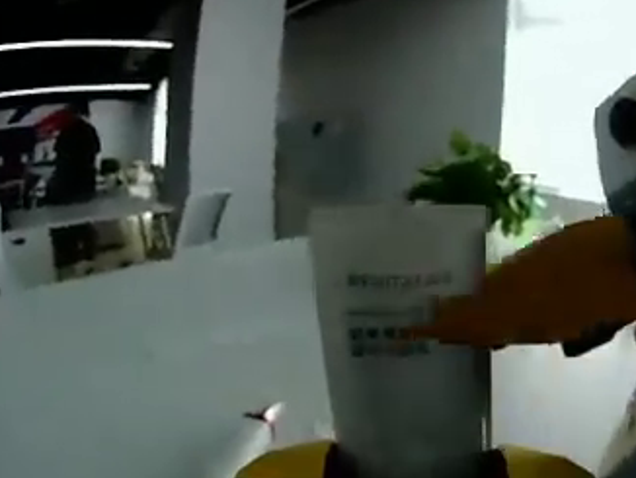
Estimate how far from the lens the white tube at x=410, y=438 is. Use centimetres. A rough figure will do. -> 9 cm
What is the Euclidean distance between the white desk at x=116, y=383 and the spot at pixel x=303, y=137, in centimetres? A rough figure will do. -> 347 cm
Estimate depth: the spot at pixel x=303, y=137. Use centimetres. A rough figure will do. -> 380 cm
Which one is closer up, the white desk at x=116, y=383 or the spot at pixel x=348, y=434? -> the spot at pixel x=348, y=434
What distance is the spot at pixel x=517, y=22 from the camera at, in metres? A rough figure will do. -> 2.25 m
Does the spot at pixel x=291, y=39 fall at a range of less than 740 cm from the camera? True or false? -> true
